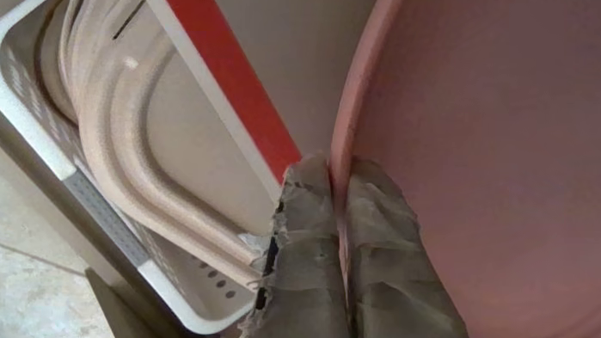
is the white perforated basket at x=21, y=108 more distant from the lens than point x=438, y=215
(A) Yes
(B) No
A
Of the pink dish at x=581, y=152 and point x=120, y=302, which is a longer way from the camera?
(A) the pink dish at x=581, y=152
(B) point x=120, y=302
B
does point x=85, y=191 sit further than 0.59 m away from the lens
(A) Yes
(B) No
B
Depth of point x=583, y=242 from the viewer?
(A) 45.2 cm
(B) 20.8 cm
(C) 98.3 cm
B
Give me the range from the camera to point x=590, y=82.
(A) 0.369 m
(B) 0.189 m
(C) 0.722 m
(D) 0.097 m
B
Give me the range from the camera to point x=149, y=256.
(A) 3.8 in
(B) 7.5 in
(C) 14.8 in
C
